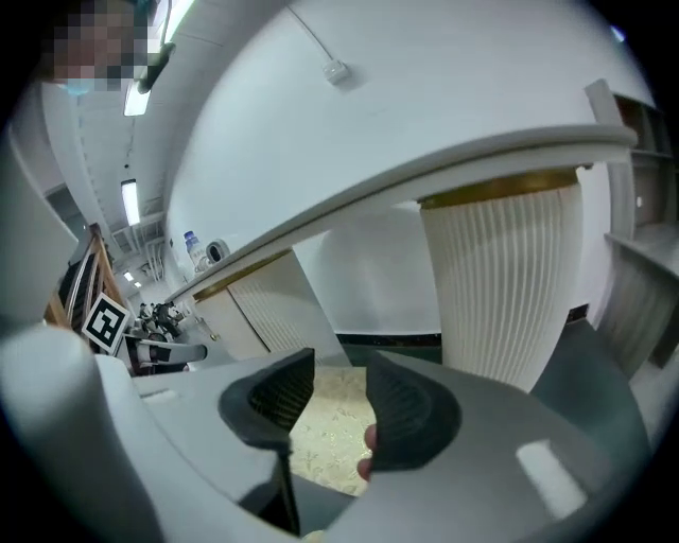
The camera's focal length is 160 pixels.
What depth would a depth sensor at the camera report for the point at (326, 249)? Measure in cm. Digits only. 78.4
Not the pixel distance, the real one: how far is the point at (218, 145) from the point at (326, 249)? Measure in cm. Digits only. 117.0
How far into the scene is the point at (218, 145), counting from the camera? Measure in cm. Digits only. 82.1
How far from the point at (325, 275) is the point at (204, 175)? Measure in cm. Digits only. 144.1
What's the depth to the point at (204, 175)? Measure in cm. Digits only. 103.5
